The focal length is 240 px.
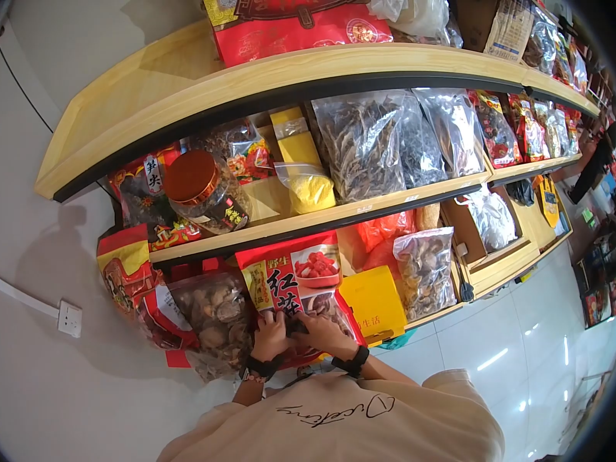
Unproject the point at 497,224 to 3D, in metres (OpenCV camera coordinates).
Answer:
(0.791, -0.022, 0.746)

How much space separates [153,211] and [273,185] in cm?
35.0

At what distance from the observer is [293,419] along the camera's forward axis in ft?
0.79

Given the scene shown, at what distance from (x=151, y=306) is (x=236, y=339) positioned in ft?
0.81

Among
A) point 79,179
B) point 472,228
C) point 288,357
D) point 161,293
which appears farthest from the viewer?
point 472,228

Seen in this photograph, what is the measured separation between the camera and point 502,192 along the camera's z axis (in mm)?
811

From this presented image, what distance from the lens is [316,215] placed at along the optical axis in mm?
573

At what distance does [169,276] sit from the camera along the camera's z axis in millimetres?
777

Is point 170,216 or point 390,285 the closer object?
point 170,216

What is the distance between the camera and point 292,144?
58.6 cm

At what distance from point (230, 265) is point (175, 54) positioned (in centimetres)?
61.9

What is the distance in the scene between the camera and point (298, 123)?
23.00 inches

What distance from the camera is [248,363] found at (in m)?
0.40

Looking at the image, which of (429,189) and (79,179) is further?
(429,189)

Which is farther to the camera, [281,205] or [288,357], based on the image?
[281,205]

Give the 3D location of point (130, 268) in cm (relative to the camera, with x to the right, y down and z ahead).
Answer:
(-42.4, 9.4, 44.6)

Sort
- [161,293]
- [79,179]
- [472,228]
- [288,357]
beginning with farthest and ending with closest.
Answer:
[472,228]
[161,293]
[288,357]
[79,179]

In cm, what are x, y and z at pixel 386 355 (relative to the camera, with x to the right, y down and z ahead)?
(48.6, 74.2, 122.1)

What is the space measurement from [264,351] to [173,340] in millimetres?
274

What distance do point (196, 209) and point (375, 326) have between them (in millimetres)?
536

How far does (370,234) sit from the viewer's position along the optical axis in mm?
860

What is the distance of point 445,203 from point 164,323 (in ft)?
3.70

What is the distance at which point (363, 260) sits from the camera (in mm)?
936
